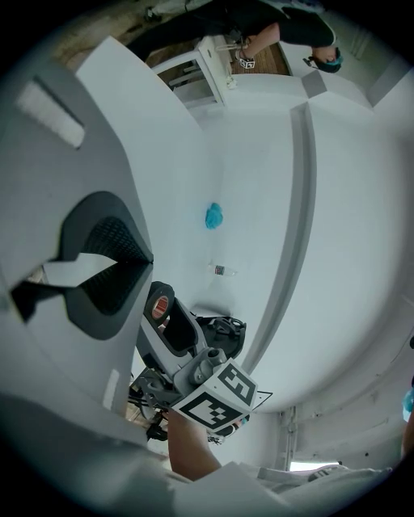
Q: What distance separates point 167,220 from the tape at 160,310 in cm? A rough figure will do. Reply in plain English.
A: Point 167,220 and the tape at 160,310 sit about 31 cm from each other.
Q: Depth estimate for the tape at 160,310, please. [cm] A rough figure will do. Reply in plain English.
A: The camera depth at the tape at 160,310 is 18 cm.
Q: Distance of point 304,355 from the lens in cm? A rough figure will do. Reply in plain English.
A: Along the camera's viewing axis, point 304,355 is 104 cm out.
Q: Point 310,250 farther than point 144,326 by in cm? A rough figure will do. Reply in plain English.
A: The depth gap between point 144,326 and the farther point 310,250 is 66 cm.
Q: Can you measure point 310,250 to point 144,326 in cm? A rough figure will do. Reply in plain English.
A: The direct distance between point 310,250 and point 144,326 works out to 110 cm.
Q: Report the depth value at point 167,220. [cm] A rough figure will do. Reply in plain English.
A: Along the camera's viewing axis, point 167,220 is 39 cm out.
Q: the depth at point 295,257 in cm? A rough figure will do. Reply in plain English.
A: The range from the camera to point 295,257 is 94 cm.
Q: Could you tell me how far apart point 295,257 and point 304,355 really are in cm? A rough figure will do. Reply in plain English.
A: A straight line from point 295,257 to point 304,355 would be 128 cm long.
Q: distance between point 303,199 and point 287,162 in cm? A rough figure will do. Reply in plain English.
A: Straight-line distance, point 303,199 to point 287,162: 34 cm.
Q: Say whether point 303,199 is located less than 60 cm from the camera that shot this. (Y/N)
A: N
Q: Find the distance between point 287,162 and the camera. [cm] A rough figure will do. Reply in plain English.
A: In camera coordinates, point 287,162 has a depth of 75 cm.
